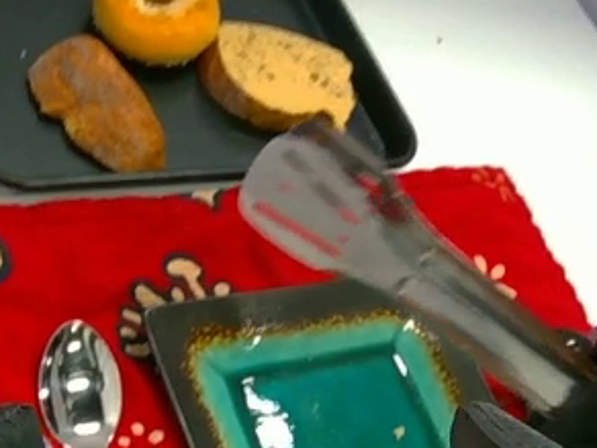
Is the surface at (142, 285) further away from the camera than the surface at (219, 121)? Write 1 for yes and 0 for no.
Answer:
0
Is it the surface at (182, 287) or the surface at (452, 205) that's farther from the camera?
Answer:
surface at (452, 205)
Find the depth of the surface at (185, 136). In m, please. Digits only.
Answer:
0.541
